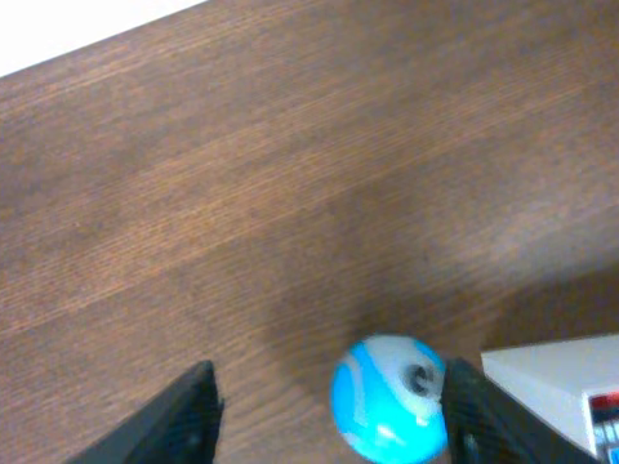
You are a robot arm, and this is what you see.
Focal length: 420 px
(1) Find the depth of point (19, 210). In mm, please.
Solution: 251 mm
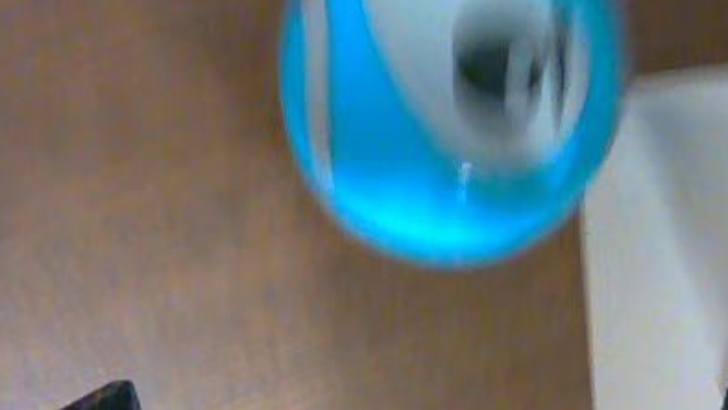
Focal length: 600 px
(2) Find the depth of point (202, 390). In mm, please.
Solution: 147 mm
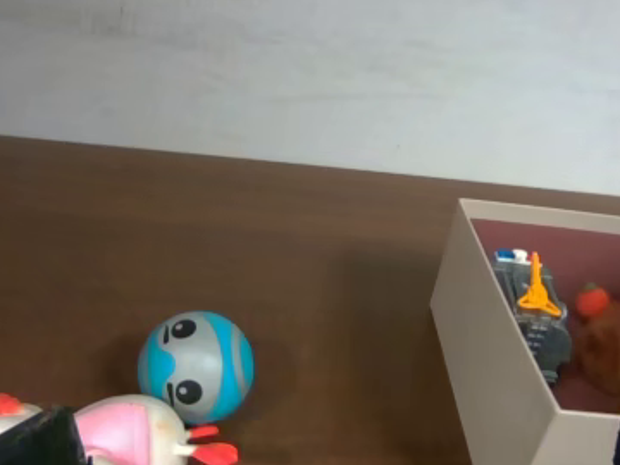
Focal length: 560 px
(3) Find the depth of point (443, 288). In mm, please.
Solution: 391 mm
